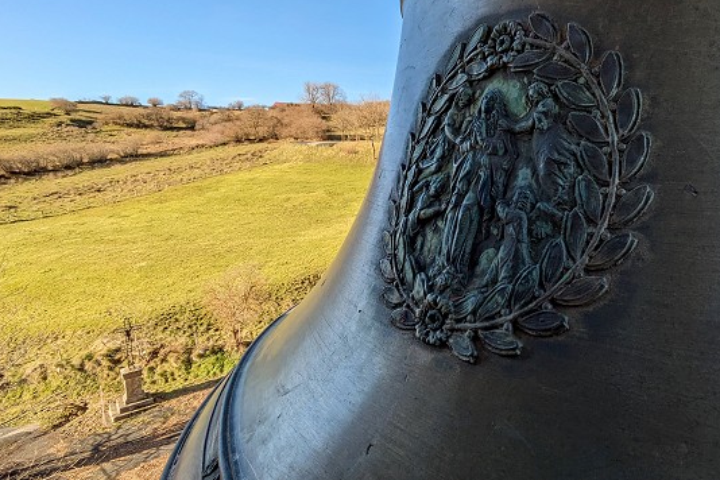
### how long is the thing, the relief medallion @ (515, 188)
Approx. 31.0 centimeters.

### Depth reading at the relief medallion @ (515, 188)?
Approx. 52.6 centimeters.

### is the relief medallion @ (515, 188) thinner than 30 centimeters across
Yes.

